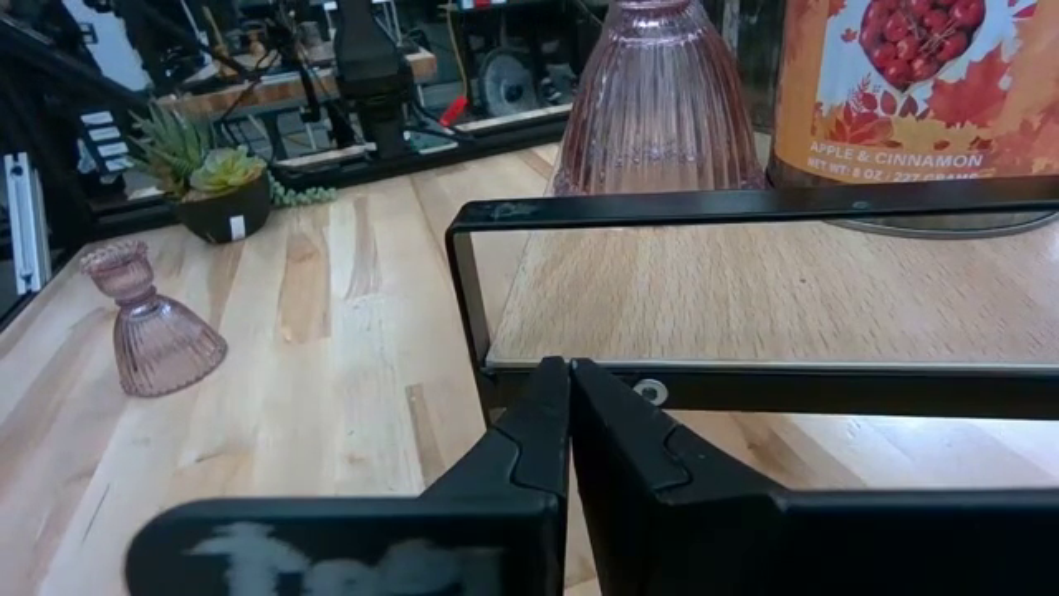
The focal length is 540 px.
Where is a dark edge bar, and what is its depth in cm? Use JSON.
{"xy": [730, 391], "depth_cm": 11.2}
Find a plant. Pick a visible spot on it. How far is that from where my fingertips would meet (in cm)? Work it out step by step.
Where the fingertips would meet: at (577, 387), depth ~ 10.9 cm
Plant: at (174, 146), depth ~ 54.3 cm
Ahead = object depth - fingertip depth = 54.3 - 10.9 = 43.4 cm
Right of the fingertips ~ -37.0 cm
Down from the fingertips ~ -17.2 cm
Straight-line distance = sqrt(ahead**2 + right**2 + down**2) = sqrt(43.4**2 + (-37.0)**2 + (-17.2)**2) = 59.6 cm
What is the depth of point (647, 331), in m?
0.12
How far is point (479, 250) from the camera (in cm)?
11.4
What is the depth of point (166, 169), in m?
0.55
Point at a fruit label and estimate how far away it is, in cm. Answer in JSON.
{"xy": [920, 76], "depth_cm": 12.1}
